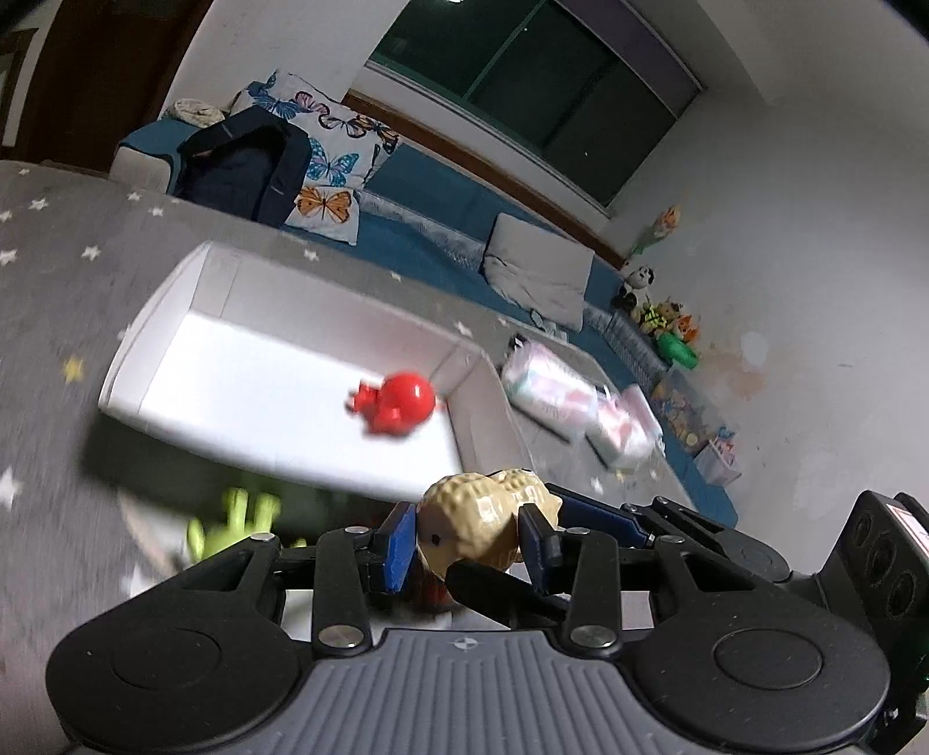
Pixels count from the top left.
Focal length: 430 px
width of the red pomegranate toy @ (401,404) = 2.7 inches.
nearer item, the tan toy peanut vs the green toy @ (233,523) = The tan toy peanut.
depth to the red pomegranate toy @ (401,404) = 13.3 inches.
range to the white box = 9.2 inches.
